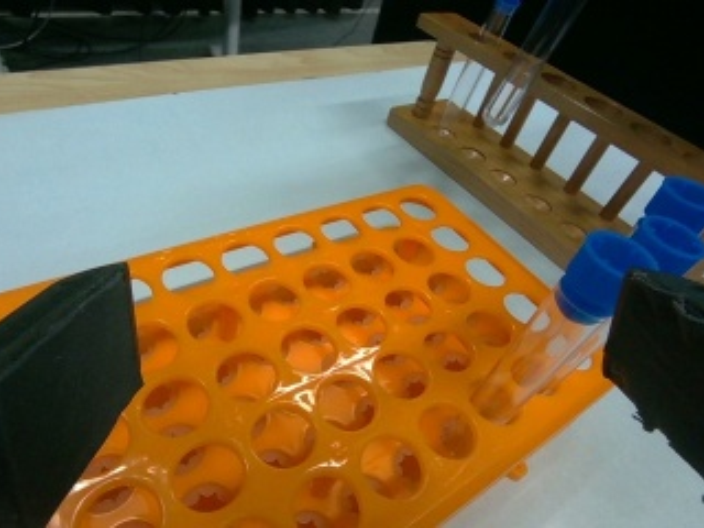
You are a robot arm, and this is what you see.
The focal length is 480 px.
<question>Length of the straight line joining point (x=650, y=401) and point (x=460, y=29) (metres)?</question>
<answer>0.300m</answer>
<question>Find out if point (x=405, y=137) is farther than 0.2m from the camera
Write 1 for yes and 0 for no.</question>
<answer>1</answer>
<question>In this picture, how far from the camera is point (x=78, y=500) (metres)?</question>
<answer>0.110m</answer>
